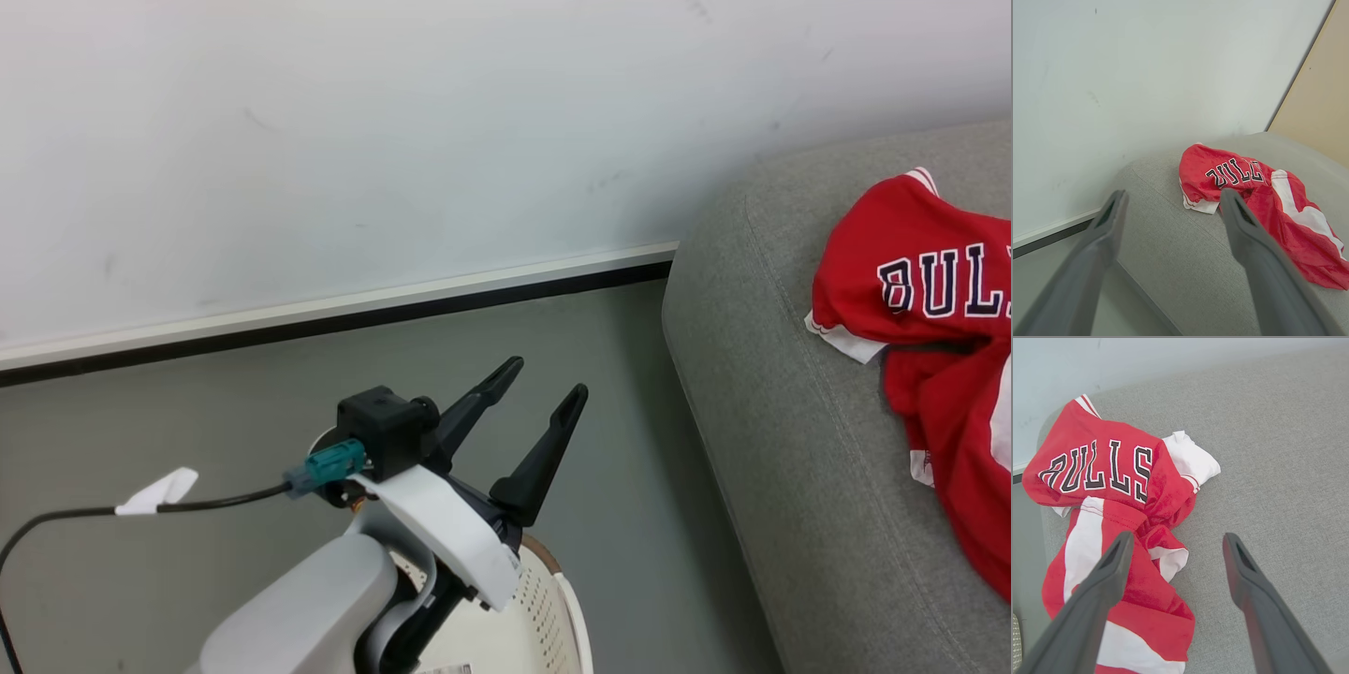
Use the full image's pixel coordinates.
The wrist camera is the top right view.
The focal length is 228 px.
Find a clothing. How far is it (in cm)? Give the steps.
Pixel: (1266, 205)
Edges: (1182, 156), (1342, 252)
Size in the image = sqrt((1342 - 1182)^2 + (252 - 156)^2) = 187 px
Physical size: about 33.0 cm
Depth = focal length * physical size / size in the image = 228 * 33.0 / 187 = 40.2 cm
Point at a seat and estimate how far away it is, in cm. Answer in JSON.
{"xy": [1169, 234], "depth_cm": 45.1}
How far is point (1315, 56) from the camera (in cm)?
140.1
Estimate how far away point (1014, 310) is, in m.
0.50
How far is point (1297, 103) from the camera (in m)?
1.53
